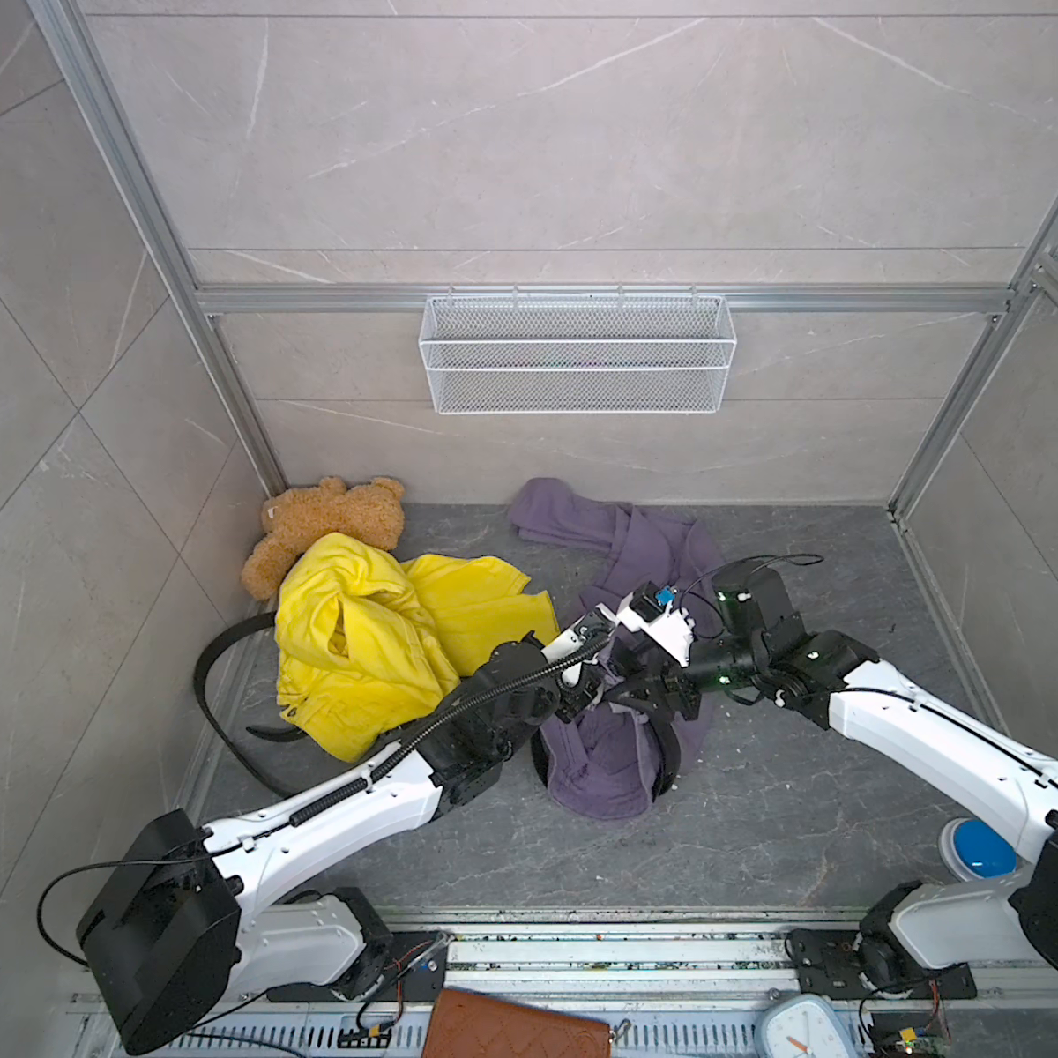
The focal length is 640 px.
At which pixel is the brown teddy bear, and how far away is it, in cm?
(375, 512), 108.8 cm
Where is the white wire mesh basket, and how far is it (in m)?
(495, 368), 0.951 m
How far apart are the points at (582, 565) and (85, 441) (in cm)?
72.4
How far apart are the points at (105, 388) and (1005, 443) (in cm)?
124.8
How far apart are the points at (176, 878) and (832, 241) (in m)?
1.024
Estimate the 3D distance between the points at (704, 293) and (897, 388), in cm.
40.0
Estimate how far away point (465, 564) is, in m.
1.122
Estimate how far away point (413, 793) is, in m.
0.539
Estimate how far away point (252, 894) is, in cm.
43.0
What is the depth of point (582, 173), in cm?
81.8
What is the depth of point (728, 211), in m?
0.859
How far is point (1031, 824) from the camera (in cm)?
43.8
